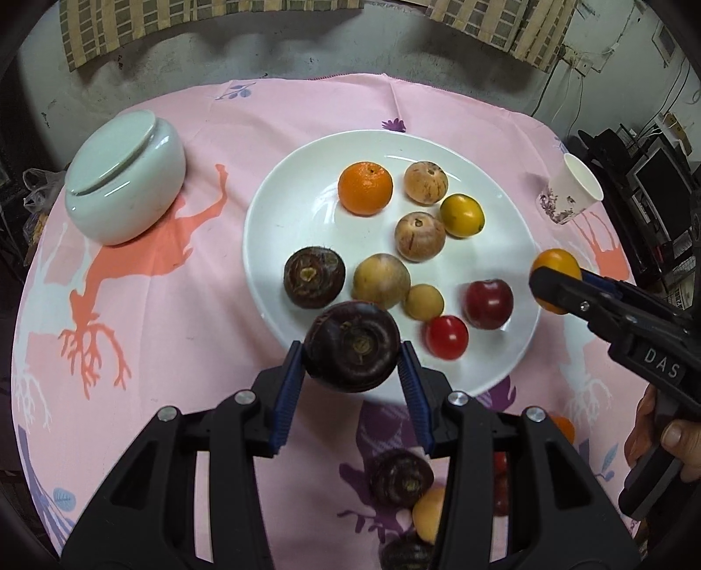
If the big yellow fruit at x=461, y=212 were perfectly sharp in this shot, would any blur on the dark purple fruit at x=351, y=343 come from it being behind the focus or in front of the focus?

In front of the focus

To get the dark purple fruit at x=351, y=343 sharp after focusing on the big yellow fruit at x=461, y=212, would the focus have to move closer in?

Yes

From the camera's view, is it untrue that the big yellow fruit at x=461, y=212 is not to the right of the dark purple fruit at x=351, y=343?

Yes

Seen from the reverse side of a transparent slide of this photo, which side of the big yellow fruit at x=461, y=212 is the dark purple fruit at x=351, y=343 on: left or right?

Right

